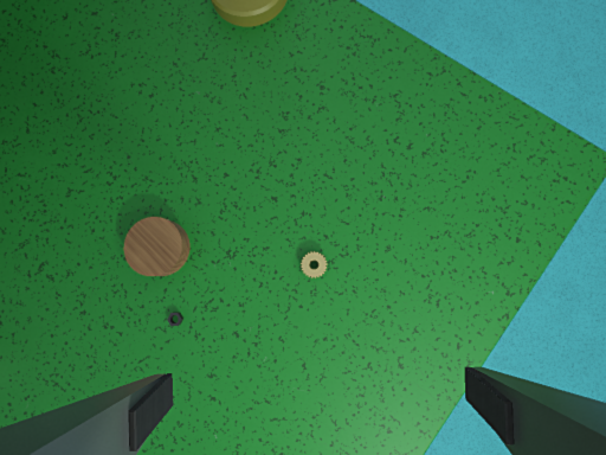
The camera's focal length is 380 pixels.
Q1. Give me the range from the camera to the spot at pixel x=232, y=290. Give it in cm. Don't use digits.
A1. thirty-nine centimetres

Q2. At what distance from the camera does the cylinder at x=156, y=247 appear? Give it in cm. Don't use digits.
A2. thirty-seven centimetres

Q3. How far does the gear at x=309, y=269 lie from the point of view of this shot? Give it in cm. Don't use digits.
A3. thirty-seven centimetres

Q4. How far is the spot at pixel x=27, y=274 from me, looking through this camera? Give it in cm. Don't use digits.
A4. forty centimetres

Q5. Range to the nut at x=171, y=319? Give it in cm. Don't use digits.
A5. thirty-eight centimetres

